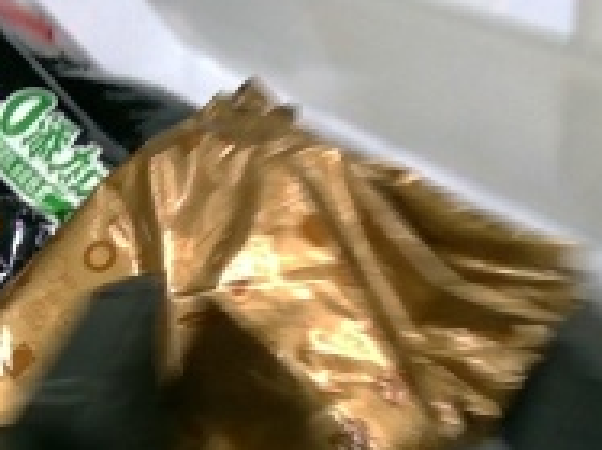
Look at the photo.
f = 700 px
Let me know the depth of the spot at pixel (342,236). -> 3.3 in.
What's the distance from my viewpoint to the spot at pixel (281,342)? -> 3.1 in.
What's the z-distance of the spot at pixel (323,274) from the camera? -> 3.3 in.
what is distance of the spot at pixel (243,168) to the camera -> 3.6 in.
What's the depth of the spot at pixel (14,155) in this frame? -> 5.6 in.
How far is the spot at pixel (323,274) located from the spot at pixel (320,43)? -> 2.3 in.
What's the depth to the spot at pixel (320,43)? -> 5.0 in.
